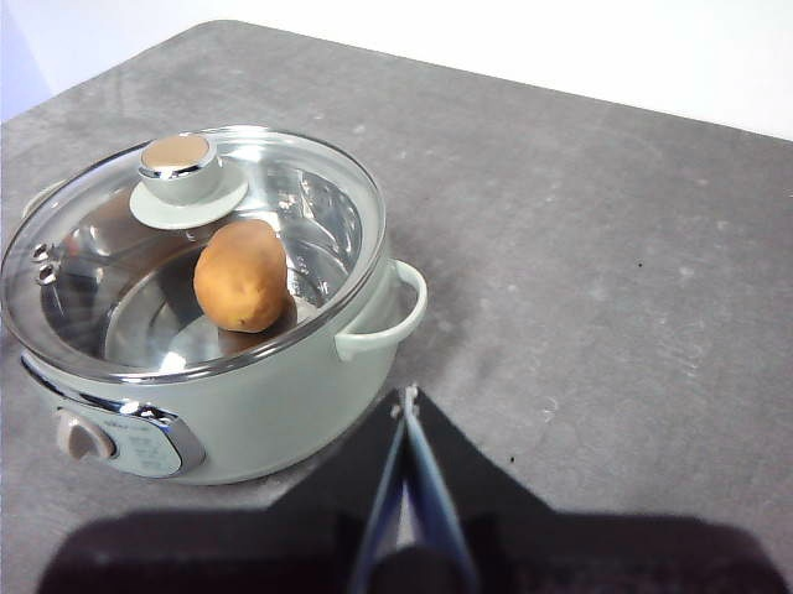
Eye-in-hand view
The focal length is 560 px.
Would moving the lid rightward in the camera view bring it horizontally closer to the potato?
yes
If this photo is mirrored horizontally, which side of the knob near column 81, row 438 will the potato be on, right or left?
left
Scanning the photo bottom row first and moving up, which gets encountered earlier, the knob or the potato?
the knob
